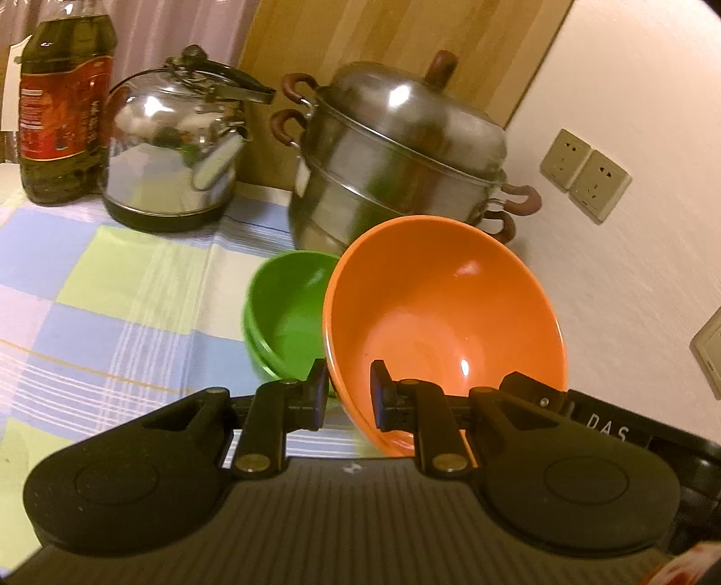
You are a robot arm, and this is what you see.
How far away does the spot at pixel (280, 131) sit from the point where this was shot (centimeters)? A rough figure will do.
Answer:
44cm
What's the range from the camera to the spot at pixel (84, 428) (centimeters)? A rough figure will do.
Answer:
21cm
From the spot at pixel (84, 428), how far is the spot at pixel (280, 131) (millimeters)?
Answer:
437mm
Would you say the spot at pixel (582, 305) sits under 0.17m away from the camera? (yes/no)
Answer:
no
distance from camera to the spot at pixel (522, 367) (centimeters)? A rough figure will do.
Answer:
19cm
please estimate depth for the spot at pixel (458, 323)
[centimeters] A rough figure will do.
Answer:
23cm
